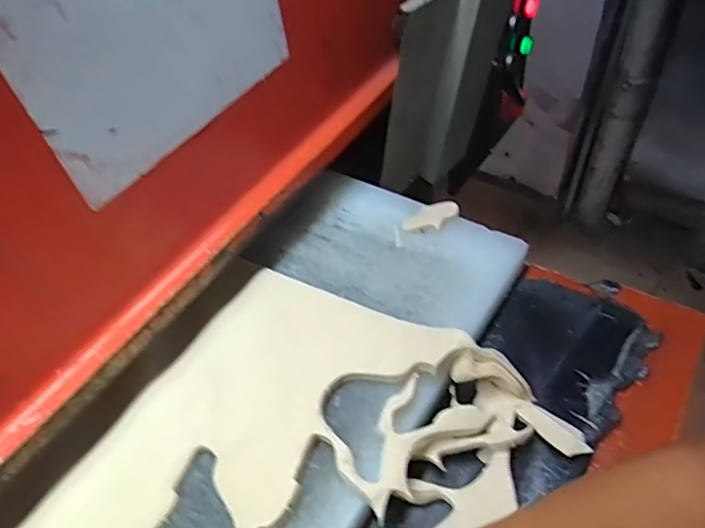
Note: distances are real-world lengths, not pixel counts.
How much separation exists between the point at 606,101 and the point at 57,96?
164.1cm

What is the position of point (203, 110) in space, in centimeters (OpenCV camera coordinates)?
(-12.6, -13.0, 48.1)

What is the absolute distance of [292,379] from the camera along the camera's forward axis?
1.726ft

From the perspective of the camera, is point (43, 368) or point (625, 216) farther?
point (625, 216)

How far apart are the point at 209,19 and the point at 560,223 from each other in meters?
1.832

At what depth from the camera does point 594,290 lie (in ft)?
1.937

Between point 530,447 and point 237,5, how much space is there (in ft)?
1.492

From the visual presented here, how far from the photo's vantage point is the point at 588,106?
164.2cm

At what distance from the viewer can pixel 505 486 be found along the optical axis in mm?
449

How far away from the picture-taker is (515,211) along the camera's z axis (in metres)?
2.129

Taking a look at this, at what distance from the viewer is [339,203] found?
692mm

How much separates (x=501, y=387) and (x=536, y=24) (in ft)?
4.401

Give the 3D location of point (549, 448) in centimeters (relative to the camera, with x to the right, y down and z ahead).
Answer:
(17.3, 16.2, 47.1)

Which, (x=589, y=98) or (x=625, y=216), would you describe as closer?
(x=589, y=98)

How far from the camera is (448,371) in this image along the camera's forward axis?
19.85 inches

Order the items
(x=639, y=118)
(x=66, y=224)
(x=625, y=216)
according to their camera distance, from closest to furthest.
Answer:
(x=66, y=224) → (x=639, y=118) → (x=625, y=216)

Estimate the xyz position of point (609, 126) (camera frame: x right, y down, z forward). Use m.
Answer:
(0.805, -0.428, 1.719)

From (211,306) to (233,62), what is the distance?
0.789ft

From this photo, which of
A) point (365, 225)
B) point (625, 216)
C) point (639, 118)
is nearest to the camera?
point (365, 225)

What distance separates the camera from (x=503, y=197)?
6.917ft

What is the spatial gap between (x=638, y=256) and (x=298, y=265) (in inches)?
68.88

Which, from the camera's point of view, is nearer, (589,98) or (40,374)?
(40,374)

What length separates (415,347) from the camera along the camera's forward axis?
1.670 feet
